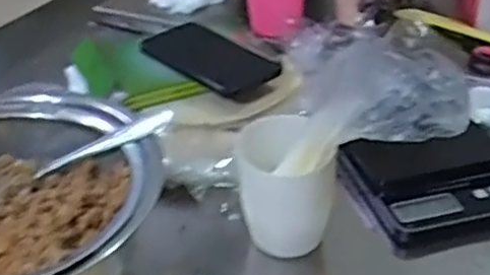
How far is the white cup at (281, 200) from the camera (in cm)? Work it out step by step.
Opposite edges: (285, 114), (285, 258)
Physical size ≈ 11.4 cm
Size in pixels = 258 - 114 = 144 px
Focal length ≈ 680 px
Distance = focal length × physical size / size in pixels = 680 × 11.4 / 144 = 53.8 cm
